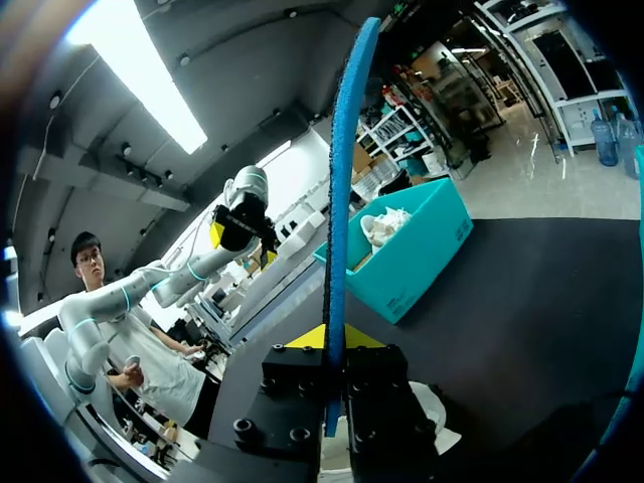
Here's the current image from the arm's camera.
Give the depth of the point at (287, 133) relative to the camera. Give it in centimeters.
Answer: I'd estimate 442.5 centimeters.
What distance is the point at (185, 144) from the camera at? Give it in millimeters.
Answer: Close to 1648 millimeters.
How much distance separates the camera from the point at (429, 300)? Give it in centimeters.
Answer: Somewhere near 36.4 centimeters.
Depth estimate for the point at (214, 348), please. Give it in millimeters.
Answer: The point at (214, 348) sits about 3721 millimeters away.
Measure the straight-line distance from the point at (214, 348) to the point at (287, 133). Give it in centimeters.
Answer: The distance is about 522.6 centimeters.
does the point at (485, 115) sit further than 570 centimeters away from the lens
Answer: No
